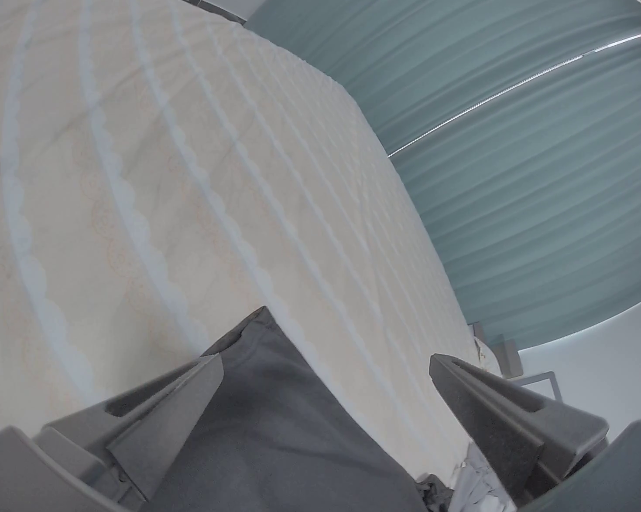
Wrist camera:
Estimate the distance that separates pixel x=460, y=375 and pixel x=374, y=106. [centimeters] Around 146.4 cm.
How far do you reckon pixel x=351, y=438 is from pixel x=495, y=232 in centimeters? Around 144.3 cm.
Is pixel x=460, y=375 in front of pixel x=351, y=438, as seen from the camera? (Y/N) Y.
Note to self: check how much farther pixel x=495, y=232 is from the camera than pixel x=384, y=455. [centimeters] Around 93.9 cm.
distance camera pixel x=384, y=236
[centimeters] Around 50.7 cm.
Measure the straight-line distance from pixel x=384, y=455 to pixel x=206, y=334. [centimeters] Around 25.4 cm.
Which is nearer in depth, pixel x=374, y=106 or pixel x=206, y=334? Pixel x=206, y=334.
